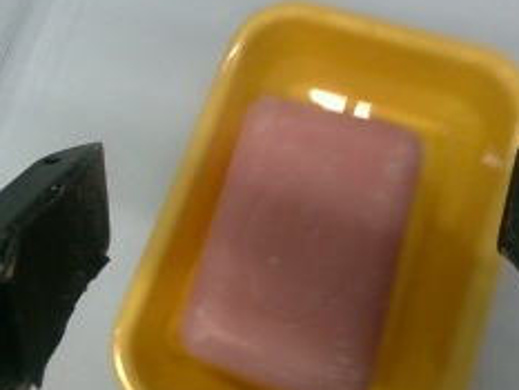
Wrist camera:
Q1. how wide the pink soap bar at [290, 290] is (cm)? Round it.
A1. ~5 centimeters.

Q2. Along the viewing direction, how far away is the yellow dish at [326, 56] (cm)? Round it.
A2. ~16 centimeters.

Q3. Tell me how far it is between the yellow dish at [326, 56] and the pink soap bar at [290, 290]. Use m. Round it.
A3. ~0.08 meters.

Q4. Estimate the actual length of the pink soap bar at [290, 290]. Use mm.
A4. ~75 millimeters.

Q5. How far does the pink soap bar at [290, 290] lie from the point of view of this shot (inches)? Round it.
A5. ~5 inches.

